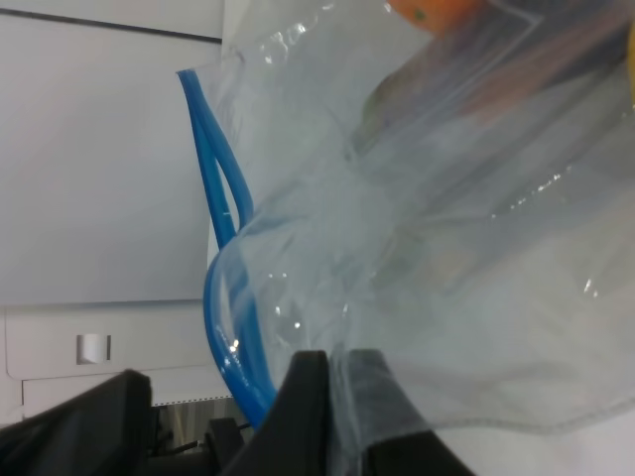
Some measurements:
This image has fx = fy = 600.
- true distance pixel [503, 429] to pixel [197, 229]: 0.69 metres
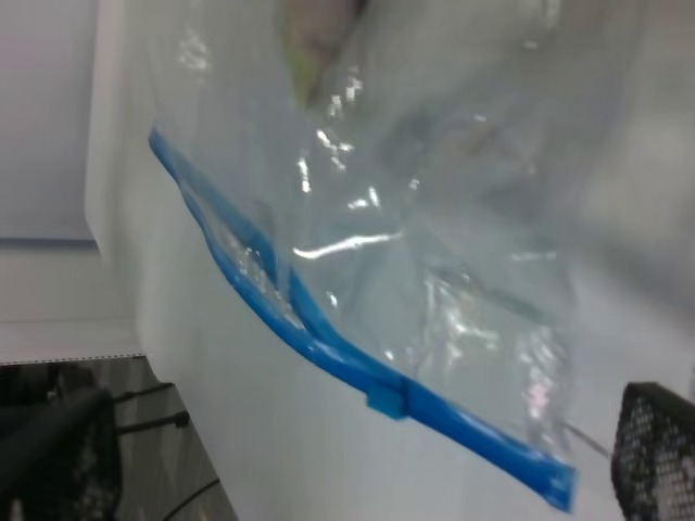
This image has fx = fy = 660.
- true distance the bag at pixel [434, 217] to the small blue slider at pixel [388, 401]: 0.08 metres
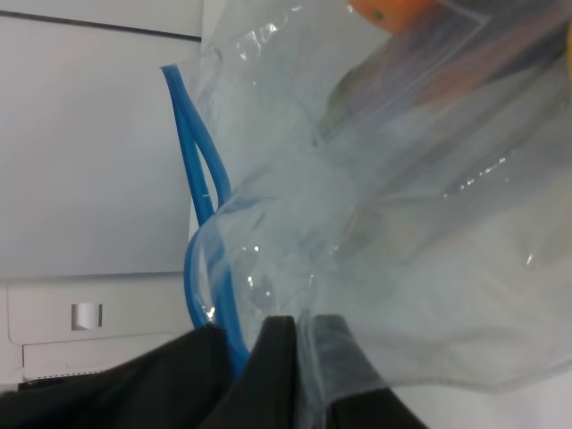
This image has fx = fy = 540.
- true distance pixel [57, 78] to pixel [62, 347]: 0.88 metres
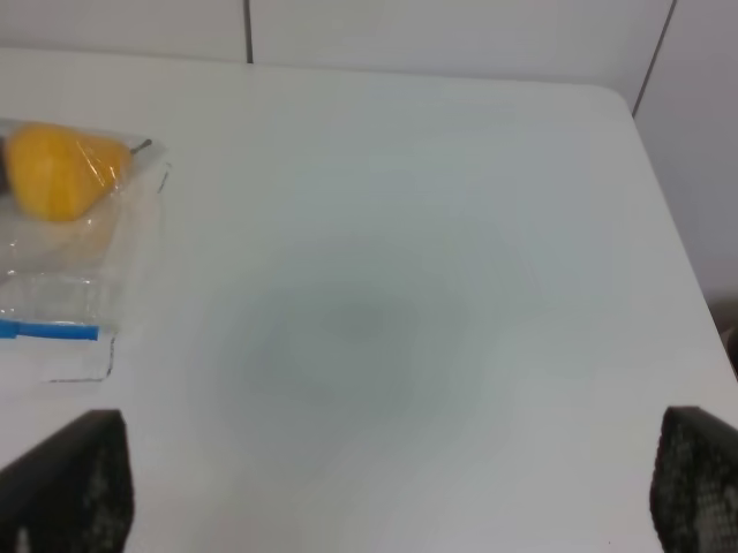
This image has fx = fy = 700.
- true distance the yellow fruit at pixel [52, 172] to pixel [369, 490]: 0.32 metres
